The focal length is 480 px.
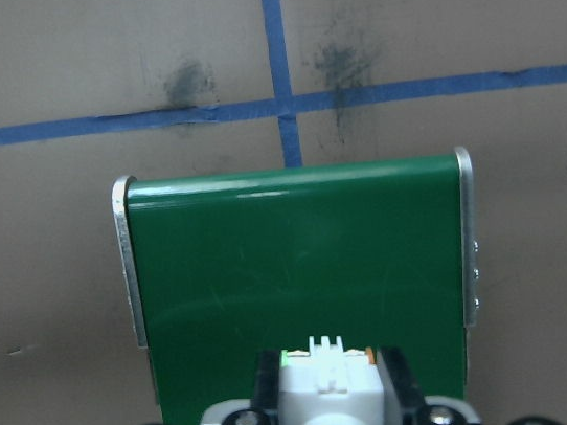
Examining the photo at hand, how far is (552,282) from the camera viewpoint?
0.292 m

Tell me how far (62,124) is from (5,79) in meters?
0.041

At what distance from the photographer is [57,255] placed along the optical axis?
30.5 centimetres

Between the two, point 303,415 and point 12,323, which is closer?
point 303,415

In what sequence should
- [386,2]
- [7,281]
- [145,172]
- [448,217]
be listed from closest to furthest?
1. [448,217]
2. [386,2]
3. [145,172]
4. [7,281]

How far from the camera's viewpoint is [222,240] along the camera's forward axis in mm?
224

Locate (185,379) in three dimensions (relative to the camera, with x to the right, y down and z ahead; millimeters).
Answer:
(-48, 82, 241)

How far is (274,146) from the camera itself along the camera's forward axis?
0.926 ft

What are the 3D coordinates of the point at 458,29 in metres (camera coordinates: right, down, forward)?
(0.097, -0.101, 0.262)

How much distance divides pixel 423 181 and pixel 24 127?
0.758ft

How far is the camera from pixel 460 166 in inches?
8.27

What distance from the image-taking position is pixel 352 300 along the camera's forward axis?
0.227 m

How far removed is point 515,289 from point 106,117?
266 millimetres

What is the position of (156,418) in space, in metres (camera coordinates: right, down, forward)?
(-0.085, 0.137, 0.328)

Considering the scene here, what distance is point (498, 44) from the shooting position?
0.263 meters

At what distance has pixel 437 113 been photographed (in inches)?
10.74

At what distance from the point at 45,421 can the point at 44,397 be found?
0.060 feet

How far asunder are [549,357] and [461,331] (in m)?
0.119

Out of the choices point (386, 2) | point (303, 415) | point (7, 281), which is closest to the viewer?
point (303, 415)

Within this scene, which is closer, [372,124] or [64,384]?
[372,124]

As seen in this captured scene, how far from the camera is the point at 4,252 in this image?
307mm

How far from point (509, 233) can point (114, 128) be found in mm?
243

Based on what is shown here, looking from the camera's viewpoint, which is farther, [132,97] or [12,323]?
[12,323]
